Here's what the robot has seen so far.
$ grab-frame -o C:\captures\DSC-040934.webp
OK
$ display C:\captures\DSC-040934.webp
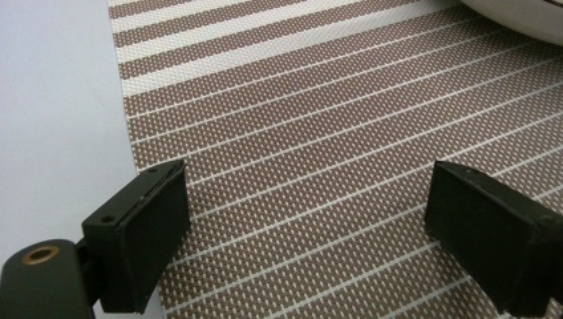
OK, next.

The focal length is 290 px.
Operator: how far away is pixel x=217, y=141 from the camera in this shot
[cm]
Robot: The camera is 11.6 cm from pixel x=217, y=141.
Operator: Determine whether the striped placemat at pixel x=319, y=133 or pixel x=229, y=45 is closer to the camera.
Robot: Pretty sure it's the striped placemat at pixel x=319, y=133.
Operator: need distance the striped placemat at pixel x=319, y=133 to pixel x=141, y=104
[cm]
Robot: Roughly 7.8 cm.
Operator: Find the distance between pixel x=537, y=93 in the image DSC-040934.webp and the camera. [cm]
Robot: Estimated at 12.7 cm.
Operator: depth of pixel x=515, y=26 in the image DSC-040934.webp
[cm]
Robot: That's 12.7 cm.
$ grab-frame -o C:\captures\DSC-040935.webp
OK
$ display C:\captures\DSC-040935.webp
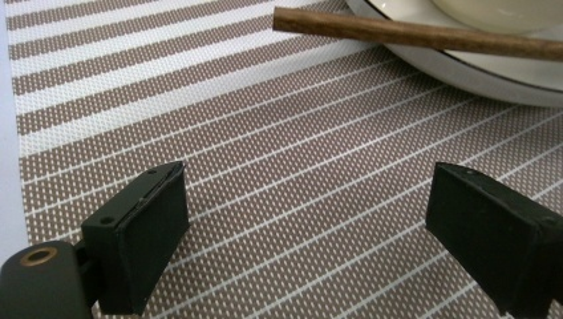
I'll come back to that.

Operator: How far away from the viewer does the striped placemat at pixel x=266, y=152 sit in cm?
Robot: Looks like 12.2 cm.
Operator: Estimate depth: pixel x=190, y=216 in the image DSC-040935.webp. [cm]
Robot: 10.7 cm from the camera.
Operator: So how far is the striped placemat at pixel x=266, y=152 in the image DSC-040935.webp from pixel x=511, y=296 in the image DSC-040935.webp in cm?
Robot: It's about 8.9 cm.
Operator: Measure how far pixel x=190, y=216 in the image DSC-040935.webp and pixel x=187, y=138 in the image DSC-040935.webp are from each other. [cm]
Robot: They're about 3.4 cm apart.
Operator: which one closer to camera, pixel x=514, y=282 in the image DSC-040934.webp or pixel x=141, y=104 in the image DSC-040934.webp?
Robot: That would be pixel x=514, y=282 in the image DSC-040934.webp.
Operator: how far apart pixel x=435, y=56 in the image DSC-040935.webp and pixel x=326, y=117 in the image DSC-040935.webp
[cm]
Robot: I'd say 5.0 cm.
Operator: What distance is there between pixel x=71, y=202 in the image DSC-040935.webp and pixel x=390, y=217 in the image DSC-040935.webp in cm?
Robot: Roughly 12.1 cm.
